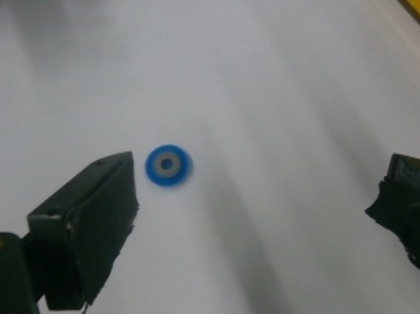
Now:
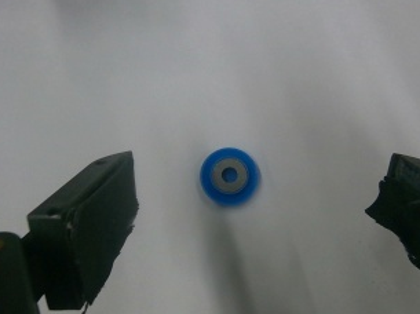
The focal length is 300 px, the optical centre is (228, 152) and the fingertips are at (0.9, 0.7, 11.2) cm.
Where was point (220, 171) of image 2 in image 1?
[159, 162]
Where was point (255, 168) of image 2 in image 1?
[186, 158]
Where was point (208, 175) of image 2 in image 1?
[151, 166]
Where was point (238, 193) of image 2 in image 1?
[174, 177]
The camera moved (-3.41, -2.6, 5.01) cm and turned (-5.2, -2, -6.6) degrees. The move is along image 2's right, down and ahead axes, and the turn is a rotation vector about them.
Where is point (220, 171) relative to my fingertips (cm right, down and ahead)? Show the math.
In image 1: (159, 162)
Lens distortion: small
With the camera's turn undone = (159, 162) rotated by (5.2, 2, 6.6) degrees = (171, 127)
Shift in x = 171 − 220 = -49 px
Pixels from centre = 171 − 228 = -57 px
Depth = (focal length × move right − pixels from centre × move ahead) / shift = (300 × (-3.41) − (-57) × 5.01) / (-49) = (-1023 − (-285.57)) / (-49) = -737.43 / (-49) = 15.0 cm
Right of the camera = (x − centre x) × depth / focal length = (220 − 228) × 15.0 / 300 = -0.4 cm
Down from the camera = (y − centre y) × depth / focal length = (171 − 152) × 15.0 / 300 = 0.9 cm
From the fingertips = (right, down, depth) − fingertips = (-0.4, 0.9, 15.0) − (0.9, 0.7, 11.2) = (-1.3, 0.2, 3.8) cm
Is that point where the fingertips would close? no
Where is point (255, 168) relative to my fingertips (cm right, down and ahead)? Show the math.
In image 1: (186, 158)
Lens distortion: small
With the camera's turn undone = (186, 158) rotated by (5.2, 2, 6.6) degrees = (198, 127)
Shift in x = 198 − 255 = -57 px
Pixels from centre = 198 − 228 = -30 px
Depth = (focal length × move right − pixels from centre × move ahead) / shift = (300 × (-3.41) − (-30) × 5.01) / (-57) = (-1023 − (-150.3)) / (-57) = -872.7 / (-57) = 15.3 cm
Right of the camera = (x − centre x) × depth / focal length = (255 − 228) × 15.3 / 300 = 1.4 cm
Down from the camera = (y − centre y) × depth / focal length = (168 − 152) × 15.3 / 300 = 0.8 cm
From the fingertips = (right, down, depth) − fingertips = (1.4, 0.8, 15.3) − (0.9, 0.7, 11.2) = (0.5, 0.1, 4.1) cm
Is that point where the fingertips would close? no
